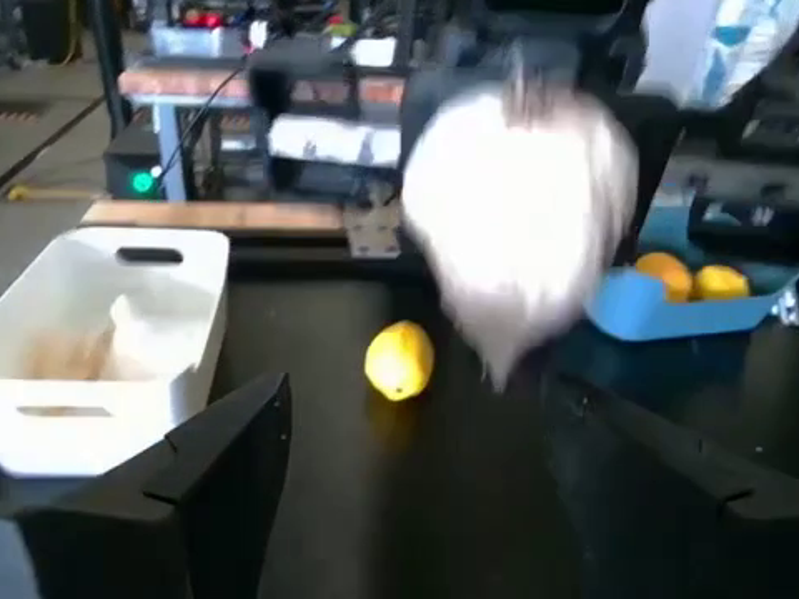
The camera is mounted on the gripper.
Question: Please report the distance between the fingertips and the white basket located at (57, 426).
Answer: 11.5 inches

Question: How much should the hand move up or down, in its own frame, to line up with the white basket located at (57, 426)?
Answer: 4.8 inches down

